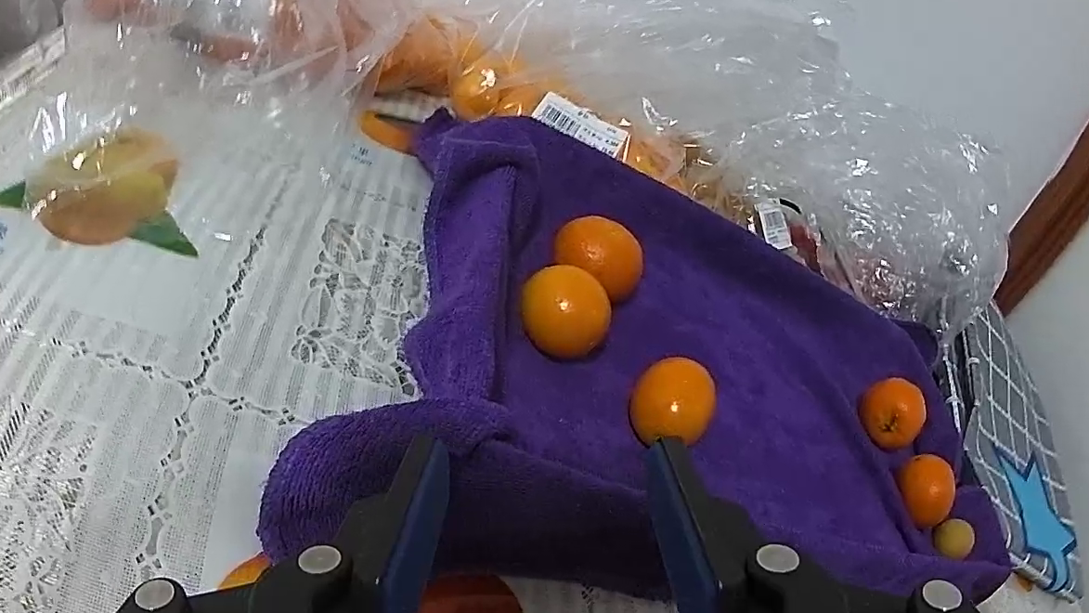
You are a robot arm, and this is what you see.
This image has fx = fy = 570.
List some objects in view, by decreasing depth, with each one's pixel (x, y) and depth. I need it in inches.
1. orange fruit: [518, 99], 13.1 in
2. orange fruit: [475, 94], 12.8 in
3. orange fruit: [424, 58], 12.6 in
4. orange fruit: [892, 411], 11.0 in
5. orange fruit: [926, 484], 9.5 in
6. orange fruit: [601, 246], 9.4 in
7. orange fruit: [954, 539], 9.4 in
8. orange fruit: [566, 313], 8.0 in
9. orange fruit: [675, 397], 7.7 in
10. purple towel: [549, 481], 5.3 in

